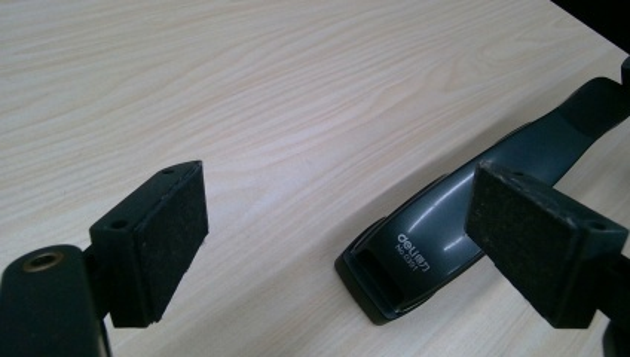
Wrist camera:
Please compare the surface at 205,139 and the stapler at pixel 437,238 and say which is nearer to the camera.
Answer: the stapler at pixel 437,238
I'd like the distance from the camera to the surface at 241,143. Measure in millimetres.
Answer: about 228 millimetres
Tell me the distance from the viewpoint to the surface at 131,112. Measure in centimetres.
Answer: about 22.4 centimetres
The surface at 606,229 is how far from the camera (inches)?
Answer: about 2.5 inches
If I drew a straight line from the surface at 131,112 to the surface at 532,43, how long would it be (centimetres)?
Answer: about 42.8 centimetres
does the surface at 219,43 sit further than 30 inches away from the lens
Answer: nope
